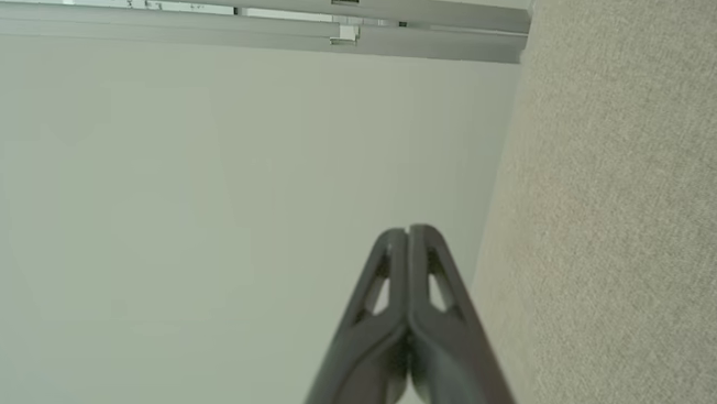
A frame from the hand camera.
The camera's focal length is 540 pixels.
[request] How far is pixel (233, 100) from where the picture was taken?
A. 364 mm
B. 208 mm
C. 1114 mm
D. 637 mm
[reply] D.
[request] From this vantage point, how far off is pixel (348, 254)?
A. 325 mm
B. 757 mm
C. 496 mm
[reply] B.
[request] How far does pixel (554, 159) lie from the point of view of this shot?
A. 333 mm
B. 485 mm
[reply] A.
